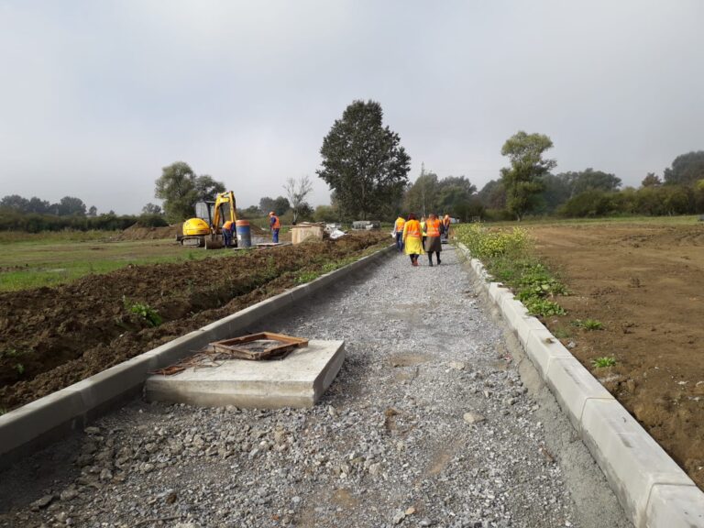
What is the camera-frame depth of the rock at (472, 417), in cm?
351.0
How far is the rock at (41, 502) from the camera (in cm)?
252.7
